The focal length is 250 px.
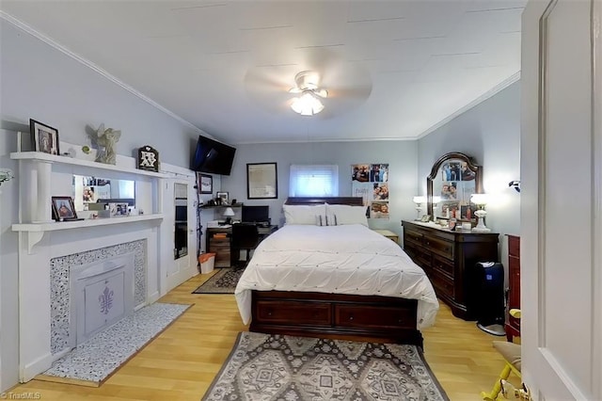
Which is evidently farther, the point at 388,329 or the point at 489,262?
the point at 489,262

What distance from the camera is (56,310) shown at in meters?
2.11

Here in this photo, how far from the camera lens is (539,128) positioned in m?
0.71

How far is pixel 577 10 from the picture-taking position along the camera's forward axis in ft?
1.82

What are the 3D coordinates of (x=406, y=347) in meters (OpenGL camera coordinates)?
(0.95, -1.32, -2.28)

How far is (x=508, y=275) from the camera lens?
2.59 meters

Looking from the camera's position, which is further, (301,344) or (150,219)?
(150,219)

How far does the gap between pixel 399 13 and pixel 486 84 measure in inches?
67.6

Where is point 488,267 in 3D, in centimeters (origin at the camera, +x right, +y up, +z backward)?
(197, -70, -267)

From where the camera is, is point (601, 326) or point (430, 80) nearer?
point (601, 326)

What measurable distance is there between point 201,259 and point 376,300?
3279 mm

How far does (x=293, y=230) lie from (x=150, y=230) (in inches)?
74.7

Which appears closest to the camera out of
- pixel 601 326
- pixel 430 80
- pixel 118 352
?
pixel 601 326

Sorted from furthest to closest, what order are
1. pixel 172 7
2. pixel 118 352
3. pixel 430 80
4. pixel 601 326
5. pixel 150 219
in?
pixel 150 219
pixel 430 80
pixel 118 352
pixel 172 7
pixel 601 326

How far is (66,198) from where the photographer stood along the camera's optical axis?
218 centimetres

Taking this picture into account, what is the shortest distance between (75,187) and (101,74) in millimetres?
1182

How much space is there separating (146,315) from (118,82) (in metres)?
2.62

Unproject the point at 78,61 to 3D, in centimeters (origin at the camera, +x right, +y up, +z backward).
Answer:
(-203, 127, -233)

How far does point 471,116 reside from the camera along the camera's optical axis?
3.38m

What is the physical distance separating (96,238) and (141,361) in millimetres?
1243

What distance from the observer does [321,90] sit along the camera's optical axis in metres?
2.78

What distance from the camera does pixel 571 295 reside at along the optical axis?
0.58 m

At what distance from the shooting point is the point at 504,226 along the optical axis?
277 cm
